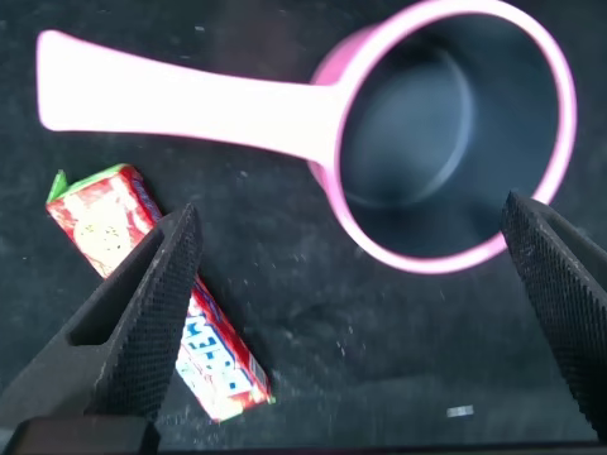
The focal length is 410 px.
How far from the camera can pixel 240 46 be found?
0.154 metres

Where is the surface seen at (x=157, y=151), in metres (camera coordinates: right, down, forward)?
(-0.057, -0.030, 0.161)

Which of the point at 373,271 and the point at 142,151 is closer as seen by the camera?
the point at 142,151

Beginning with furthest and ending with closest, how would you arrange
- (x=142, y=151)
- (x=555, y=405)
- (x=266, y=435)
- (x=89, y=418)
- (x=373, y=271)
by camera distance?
1. (x=555, y=405)
2. (x=266, y=435)
3. (x=373, y=271)
4. (x=142, y=151)
5. (x=89, y=418)

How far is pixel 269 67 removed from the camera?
0.521 feet

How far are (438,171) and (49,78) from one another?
15.6 cm

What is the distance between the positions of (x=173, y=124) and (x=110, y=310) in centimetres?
4.8

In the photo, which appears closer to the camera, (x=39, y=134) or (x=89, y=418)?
(x=89, y=418)

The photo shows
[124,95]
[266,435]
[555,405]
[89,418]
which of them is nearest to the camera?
[89,418]

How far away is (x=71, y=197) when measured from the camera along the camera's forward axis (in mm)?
145

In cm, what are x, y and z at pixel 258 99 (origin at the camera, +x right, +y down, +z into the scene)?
(-1.2, -3.4, 10.9)

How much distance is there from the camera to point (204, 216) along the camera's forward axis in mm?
174

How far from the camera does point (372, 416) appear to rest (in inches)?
9.48

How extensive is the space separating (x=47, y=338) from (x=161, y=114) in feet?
0.428

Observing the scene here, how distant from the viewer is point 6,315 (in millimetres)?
170

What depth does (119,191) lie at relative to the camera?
0.482 ft

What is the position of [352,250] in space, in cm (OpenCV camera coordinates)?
(2.4, 1.1, 19.7)

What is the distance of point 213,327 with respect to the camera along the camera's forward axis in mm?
174

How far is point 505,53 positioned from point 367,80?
0.173ft

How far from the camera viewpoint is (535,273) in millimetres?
99

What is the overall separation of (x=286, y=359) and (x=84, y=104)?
0.514 ft

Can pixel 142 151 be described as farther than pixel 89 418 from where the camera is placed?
Yes

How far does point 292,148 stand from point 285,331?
0.114 m
